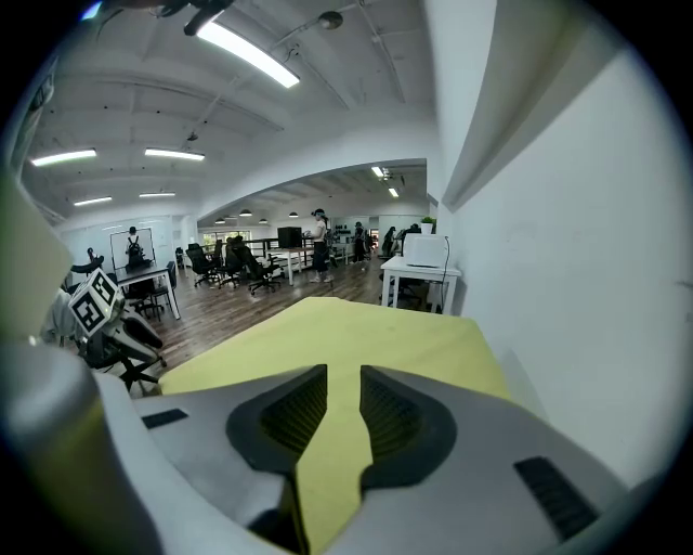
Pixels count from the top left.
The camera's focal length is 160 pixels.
Compute the depth of the point at (x=319, y=231) in camera coordinates. In m, please.
Answer: 3.19
From the camera's point of view, is the point at (x=341, y=410) or the point at (x=341, y=143) farther away?
Answer: point at (x=341, y=143)
how much farther is the point at (x=251, y=179) compared to the point at (x=449, y=227)
In m, please.
Answer: 1.33
closest to cam between the point at (x=255, y=177) and the point at (x=276, y=310)?
Answer: point at (x=276, y=310)
what is distance between the point at (x=276, y=310) and the point at (x=319, y=231)
In m, please.
Answer: 1.82
Measure the point at (x=251, y=179) to the point at (x=341, y=410), straight line. In m, please.
Answer: 4.48
